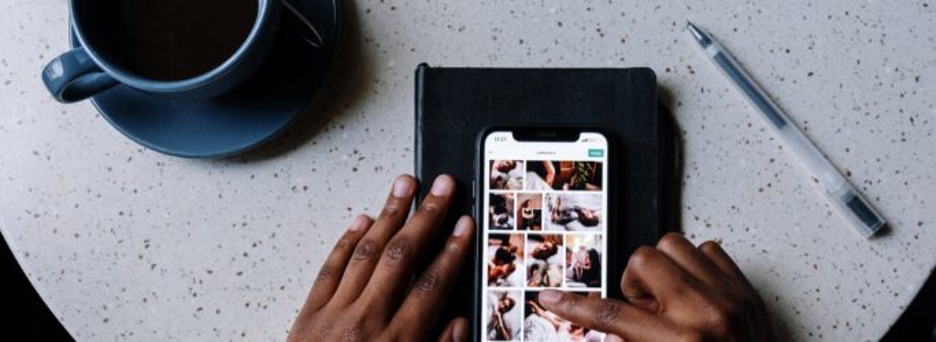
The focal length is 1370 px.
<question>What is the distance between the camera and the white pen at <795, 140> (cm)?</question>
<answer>72.2cm</answer>
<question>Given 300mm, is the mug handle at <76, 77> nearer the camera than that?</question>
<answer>no</answer>
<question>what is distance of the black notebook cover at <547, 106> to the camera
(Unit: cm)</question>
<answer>71.5cm</answer>
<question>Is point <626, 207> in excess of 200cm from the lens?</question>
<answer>no</answer>
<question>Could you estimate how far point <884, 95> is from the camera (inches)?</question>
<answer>28.7in</answer>
